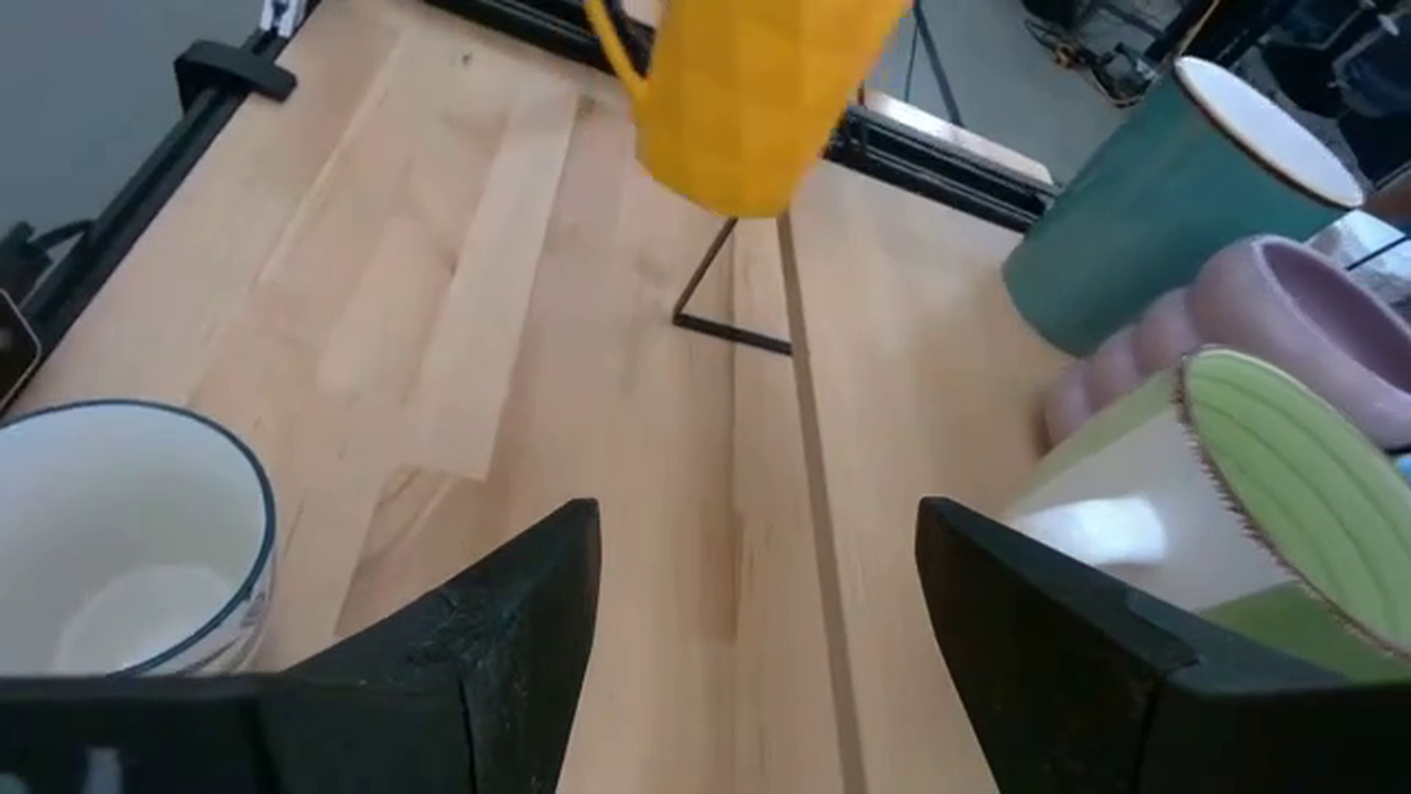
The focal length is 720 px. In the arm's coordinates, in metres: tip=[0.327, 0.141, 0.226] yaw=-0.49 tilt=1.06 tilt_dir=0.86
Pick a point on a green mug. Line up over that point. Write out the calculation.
Green mug: pixel (1213, 175)
Where the gripper would land: below the image
Error right in the image ≈ 0.208 m
Error up in the image ≈ 0.198 m
Image right, in the arm's axes = (cos(yaw), sin(yaw)) = (cos(-0.49), sin(-0.49)) = (0.882, -0.471)
Image up, in the arm's axes = (-sin(yaw), cos(yaw)) = (0.471, 0.882)
Move = error right · image right + error up · image up = 0.208 · (0.882, -0.471) + 0.198 · (0.471, 0.882) = (0.277, 0.077) m
New position = tip + move = (0.327, 0.141) + (0.277, 0.077) = (0.604, 0.218) m
Distance to move = √(0.277² + 0.077²) = 0.288 m
Lined up before moving (within 0.02 m)? 0.288 ≥ 0.02, so no
